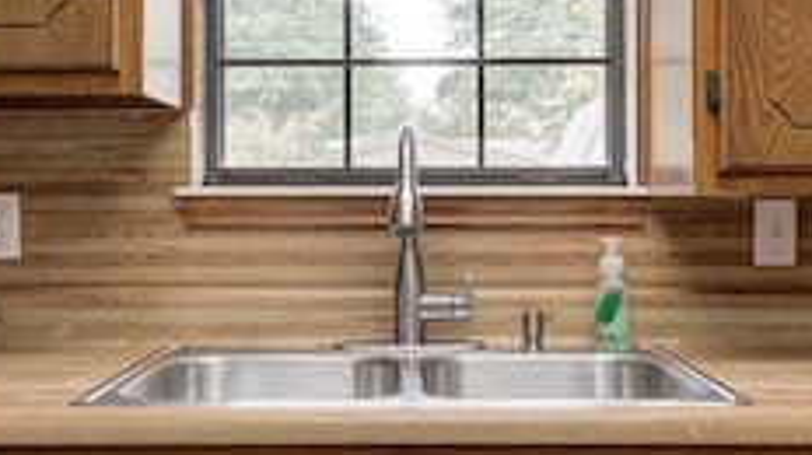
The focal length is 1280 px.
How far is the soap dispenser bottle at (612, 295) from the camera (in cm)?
215.2
